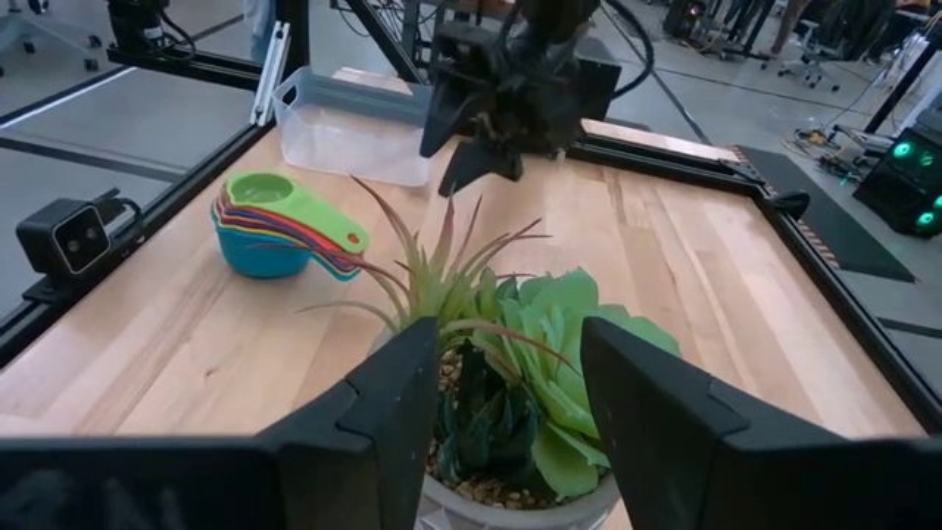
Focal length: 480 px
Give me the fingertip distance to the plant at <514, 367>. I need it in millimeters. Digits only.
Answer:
72
